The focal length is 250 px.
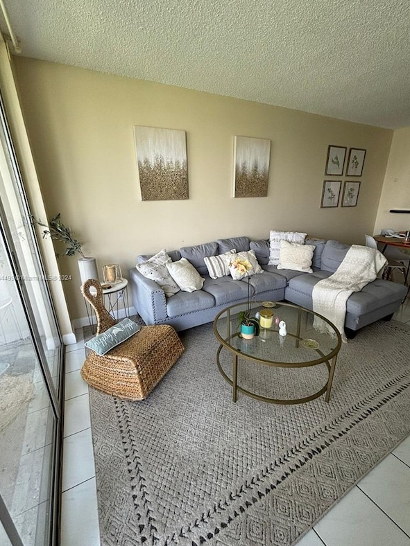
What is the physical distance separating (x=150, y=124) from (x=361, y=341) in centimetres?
310

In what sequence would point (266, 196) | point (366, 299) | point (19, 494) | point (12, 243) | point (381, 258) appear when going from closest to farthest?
1. point (19, 494)
2. point (12, 243)
3. point (366, 299)
4. point (381, 258)
5. point (266, 196)

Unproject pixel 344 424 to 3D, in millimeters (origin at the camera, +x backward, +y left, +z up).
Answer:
(-1588, -903, -985)

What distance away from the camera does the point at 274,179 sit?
11.9ft

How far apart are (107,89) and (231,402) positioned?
2999mm

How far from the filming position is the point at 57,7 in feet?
5.12

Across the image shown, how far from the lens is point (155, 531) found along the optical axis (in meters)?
1.09

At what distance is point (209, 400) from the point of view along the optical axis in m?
1.78

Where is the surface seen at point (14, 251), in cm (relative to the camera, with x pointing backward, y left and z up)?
(-133, 103, 11)

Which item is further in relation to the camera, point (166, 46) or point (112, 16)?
point (166, 46)

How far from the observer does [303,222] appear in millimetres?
4150

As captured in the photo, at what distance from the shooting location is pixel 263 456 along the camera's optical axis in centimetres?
139

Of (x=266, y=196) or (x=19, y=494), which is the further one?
(x=266, y=196)

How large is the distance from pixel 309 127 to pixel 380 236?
76.9 inches

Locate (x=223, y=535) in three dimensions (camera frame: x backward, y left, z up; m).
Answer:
(-1.07, -0.08, -1.17)

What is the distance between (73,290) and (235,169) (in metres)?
2.46

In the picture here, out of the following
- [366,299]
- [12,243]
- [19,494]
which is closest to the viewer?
[19,494]

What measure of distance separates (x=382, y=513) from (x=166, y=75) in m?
3.55

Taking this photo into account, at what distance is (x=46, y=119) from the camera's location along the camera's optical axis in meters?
2.25

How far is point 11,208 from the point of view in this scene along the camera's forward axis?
187 cm

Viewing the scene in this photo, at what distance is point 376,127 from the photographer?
4.42m

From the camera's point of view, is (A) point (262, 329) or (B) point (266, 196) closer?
(A) point (262, 329)

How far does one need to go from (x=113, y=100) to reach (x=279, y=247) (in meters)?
2.54
